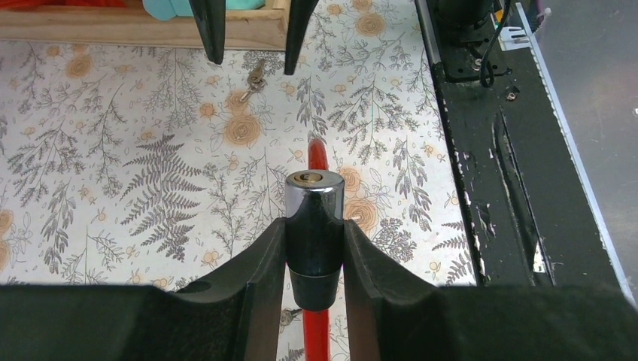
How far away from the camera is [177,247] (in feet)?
1.140

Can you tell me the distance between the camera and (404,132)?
0.372m

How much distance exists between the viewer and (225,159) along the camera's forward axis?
1.241 ft

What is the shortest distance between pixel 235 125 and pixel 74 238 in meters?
0.221

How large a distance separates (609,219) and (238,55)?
46.1cm

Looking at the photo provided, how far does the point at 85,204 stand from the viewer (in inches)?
14.69

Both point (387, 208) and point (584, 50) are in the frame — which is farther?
point (584, 50)

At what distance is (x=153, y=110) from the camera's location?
0.409 metres

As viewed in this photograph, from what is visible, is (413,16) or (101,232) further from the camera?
(413,16)

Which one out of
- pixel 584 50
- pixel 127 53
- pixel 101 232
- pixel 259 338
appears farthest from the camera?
pixel 127 53

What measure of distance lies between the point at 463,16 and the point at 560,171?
8.36 inches

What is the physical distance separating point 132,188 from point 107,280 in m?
0.103

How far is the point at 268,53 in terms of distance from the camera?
0.424 m

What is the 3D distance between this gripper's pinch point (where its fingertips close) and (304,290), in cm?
3.0

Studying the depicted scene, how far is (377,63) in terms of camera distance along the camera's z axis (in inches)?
15.99

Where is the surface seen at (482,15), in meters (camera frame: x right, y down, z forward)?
(0.195, -0.202, 0.384)

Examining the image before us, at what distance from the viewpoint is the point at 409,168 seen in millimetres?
357

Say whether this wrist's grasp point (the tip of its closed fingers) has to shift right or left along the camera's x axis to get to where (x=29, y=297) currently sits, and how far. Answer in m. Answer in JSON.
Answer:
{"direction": "left", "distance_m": 0.028}

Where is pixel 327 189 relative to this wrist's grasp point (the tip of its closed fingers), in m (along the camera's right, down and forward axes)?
(0.005, -0.016, -0.026)

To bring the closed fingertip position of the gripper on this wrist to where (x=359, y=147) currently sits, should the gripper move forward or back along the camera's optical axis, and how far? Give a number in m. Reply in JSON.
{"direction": "forward", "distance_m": 0.221}

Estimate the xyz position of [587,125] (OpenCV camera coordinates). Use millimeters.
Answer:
(296, -64, 354)

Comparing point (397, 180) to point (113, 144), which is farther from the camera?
point (113, 144)

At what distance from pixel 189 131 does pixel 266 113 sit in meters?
0.097

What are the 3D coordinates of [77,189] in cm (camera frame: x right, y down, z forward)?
(-28.9, 0.6, 38.0)

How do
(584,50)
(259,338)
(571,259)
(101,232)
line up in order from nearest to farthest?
(259,338), (571,259), (101,232), (584,50)

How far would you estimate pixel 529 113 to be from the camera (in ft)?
1.191

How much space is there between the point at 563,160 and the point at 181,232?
0.419 m
